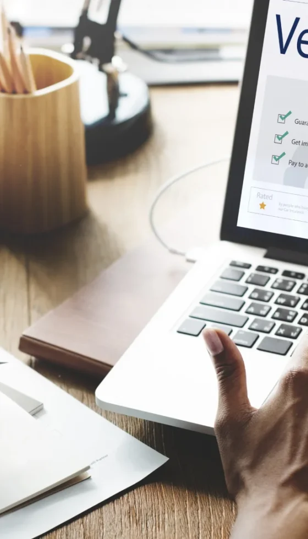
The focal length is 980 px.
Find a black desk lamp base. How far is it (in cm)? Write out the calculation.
Pixel: (117, 124)
Edges: (95, 66), (120, 156)
Apparent size = √((120 − 95)² + (156 − 66)²) = 93 px
Actual size ≈ 9.4 cm
Depth = focal length × actual size ÷ apparent size = 980 × 9.4 ÷ 93 = 99.1 cm
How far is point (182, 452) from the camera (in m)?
0.641
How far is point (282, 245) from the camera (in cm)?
73.7
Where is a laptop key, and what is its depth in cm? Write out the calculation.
Pixel: (219, 317)
Edges: (192, 311), (246, 321)
Apparent size = √((246 − 192)² + (321 − 311)²) = 55 px
Actual size ≈ 3.8 cm
Depth = focal length × actual size ÷ apparent size = 980 × 3.8 ÷ 55 = 67.7 cm
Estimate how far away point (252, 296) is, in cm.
70.2
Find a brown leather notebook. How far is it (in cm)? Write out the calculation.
Pixel: (106, 311)
Edges: (39, 357), (179, 257)
Apparent size = √((179 − 39)² + (357 − 257)²) = 172 px
Actual size ≈ 12.9 cm
Depth = focal length × actual size ÷ apparent size = 980 × 12.9 ÷ 172 = 73.5 cm
